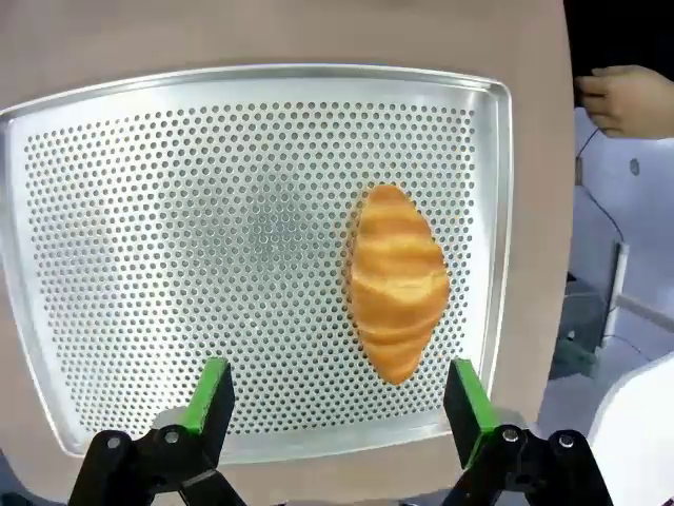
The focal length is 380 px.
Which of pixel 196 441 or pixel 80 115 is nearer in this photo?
pixel 196 441

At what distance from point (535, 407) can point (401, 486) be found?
0.543 feet

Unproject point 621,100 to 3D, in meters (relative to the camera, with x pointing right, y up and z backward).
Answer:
(0.297, 0.167, -0.294)

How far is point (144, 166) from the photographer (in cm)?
23.7

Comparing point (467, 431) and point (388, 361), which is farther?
point (388, 361)

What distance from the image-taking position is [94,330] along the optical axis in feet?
0.835

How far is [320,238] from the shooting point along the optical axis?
26.9 centimetres

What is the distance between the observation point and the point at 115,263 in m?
0.245

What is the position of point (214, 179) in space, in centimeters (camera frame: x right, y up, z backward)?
(-8.5, 5.5, -24.9)

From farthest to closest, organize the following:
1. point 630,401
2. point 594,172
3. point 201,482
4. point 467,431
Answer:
point 594,172, point 630,401, point 467,431, point 201,482

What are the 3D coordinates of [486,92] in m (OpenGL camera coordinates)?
(0.115, 0.130, -0.261)

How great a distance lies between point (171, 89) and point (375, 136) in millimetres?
148

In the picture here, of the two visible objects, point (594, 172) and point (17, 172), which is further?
point (594, 172)

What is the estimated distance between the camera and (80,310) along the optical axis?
0.811 ft

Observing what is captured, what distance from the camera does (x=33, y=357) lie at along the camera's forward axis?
244mm

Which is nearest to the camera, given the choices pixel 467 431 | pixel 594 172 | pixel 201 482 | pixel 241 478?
pixel 201 482

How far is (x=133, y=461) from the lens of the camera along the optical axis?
8.1cm

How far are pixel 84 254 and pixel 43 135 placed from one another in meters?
0.098

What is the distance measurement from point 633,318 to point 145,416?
205.0 cm

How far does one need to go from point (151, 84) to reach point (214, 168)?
76 mm

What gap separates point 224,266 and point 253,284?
0.078ft

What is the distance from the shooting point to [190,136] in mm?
236

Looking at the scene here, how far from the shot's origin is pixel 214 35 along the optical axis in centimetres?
22.3
